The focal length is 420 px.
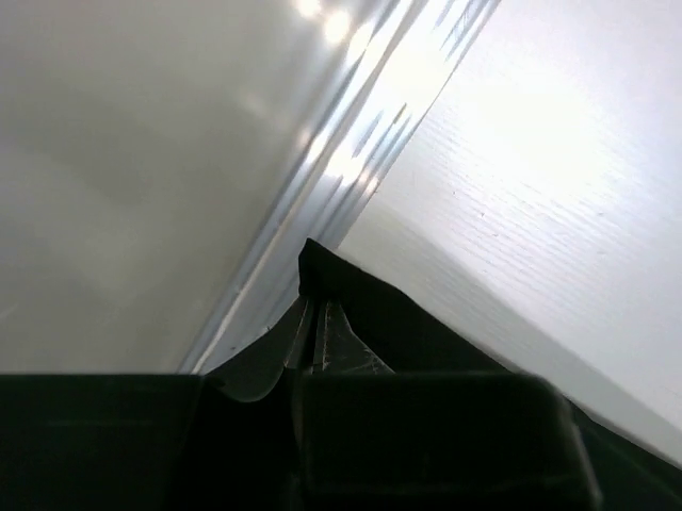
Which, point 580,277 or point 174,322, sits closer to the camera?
point 580,277

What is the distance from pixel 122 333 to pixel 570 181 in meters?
0.38

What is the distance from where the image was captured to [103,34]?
1.025ft

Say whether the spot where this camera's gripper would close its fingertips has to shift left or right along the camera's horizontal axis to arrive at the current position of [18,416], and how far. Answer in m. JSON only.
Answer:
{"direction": "left", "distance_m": 0.019}

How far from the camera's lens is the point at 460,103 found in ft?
0.90

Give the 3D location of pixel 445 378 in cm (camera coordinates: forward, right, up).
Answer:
(3.4, 0.9, -1.0)

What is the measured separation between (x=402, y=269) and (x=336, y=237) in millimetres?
55

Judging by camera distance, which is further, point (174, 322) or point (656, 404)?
point (174, 322)

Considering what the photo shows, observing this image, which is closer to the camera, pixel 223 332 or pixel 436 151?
pixel 436 151

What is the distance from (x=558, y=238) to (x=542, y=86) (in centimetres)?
9.9

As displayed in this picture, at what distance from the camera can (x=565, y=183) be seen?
0.27 meters

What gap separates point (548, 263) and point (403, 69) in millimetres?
166

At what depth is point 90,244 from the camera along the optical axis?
356 millimetres

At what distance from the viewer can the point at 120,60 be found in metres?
0.31

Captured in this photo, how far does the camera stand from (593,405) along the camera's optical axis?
0.30 m

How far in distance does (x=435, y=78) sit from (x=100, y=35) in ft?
0.82

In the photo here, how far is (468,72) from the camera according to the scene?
0.27 meters

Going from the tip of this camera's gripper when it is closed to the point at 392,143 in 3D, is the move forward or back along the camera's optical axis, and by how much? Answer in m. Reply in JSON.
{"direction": "forward", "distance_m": 0.145}

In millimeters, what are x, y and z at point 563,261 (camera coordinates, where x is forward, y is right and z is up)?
(282, 156, -1)

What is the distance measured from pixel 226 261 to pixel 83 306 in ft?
0.45

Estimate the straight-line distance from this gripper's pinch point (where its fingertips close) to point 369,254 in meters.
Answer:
0.16

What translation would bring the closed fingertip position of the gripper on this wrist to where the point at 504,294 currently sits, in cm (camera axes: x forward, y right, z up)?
(14.5, 12.7, -0.8)

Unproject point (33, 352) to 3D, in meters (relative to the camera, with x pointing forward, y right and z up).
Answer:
(0.393, -0.284, -0.089)

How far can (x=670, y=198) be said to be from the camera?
0.26 meters

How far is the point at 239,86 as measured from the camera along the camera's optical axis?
30.8cm
